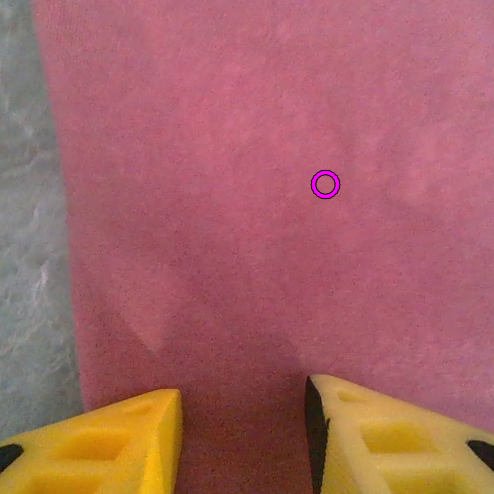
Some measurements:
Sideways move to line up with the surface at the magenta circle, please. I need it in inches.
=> right: 0.9 inches
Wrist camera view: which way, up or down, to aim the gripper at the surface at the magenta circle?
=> up
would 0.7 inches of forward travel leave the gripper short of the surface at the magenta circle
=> yep
